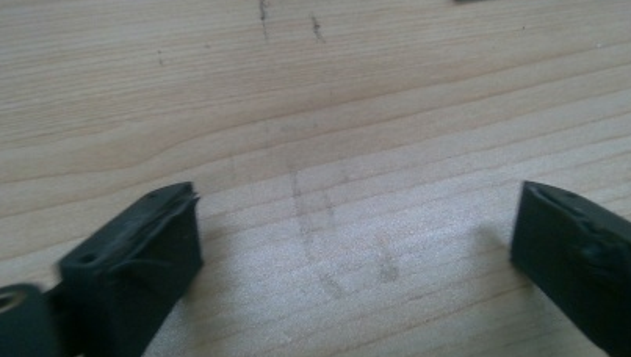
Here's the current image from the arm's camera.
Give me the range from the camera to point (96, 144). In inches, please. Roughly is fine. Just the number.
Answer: 5
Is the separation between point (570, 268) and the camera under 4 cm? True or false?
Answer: false
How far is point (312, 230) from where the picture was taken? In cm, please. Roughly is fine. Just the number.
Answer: 10
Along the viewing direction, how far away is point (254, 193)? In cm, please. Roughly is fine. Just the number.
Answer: 11
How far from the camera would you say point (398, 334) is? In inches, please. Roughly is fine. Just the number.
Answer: 4
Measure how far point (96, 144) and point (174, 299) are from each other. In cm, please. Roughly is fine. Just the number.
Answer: 7
